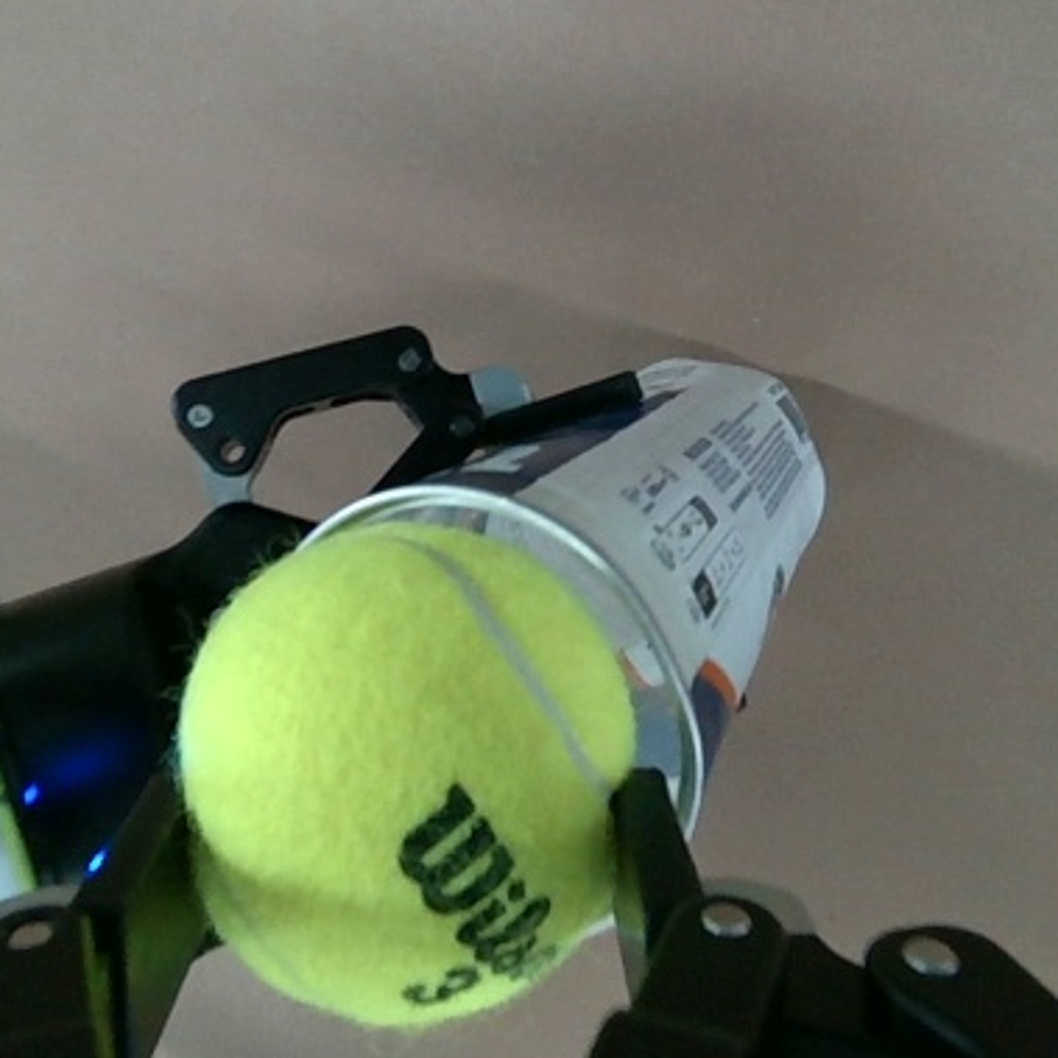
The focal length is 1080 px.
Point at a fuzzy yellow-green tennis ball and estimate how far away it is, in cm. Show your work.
Location: (406, 746)
Edge pixels: (404, 526), (404, 1025)
Size in the image = 1025 − 526 = 499 px
True size ≈ 6.1 cm
Depth = focal length × true size ÷ size in the image = 1080 × 6.1 ÷ 499 = 13.2 cm
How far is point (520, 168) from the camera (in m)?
0.365
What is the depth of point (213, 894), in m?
0.132
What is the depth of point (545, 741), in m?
0.127
